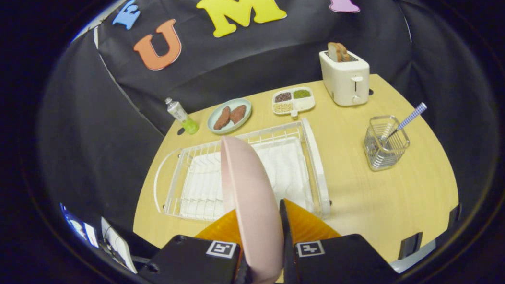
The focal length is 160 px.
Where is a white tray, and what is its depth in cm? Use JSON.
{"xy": [293, 100], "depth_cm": 58.4}
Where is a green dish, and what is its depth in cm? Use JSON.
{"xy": [229, 116], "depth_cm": 63.2}
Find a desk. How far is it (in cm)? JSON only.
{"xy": [380, 199], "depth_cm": 25.9}
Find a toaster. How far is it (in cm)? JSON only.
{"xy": [345, 78], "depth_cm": 39.2}
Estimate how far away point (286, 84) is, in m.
0.728
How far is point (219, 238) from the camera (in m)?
0.074
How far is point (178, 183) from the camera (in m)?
0.461
